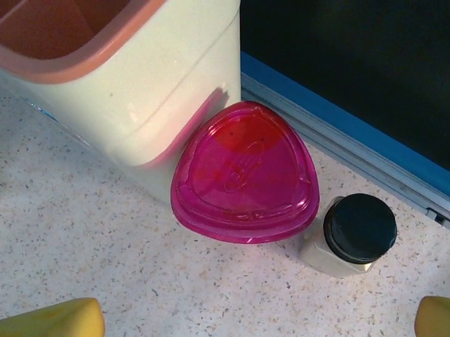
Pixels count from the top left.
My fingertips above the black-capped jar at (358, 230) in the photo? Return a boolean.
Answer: False.
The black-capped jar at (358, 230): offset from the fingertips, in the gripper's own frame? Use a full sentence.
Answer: It's 2.4 in to the right, 1.2 in down and 3.8 in forward in the gripper's frame.
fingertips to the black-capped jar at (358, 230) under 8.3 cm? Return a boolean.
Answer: false
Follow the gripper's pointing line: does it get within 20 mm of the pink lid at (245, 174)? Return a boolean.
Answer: true
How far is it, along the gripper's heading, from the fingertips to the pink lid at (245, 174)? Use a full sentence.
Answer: Depth-wise, along the approach, the pink lid at (245, 174) lies in front of the fingers by 4.5 in.
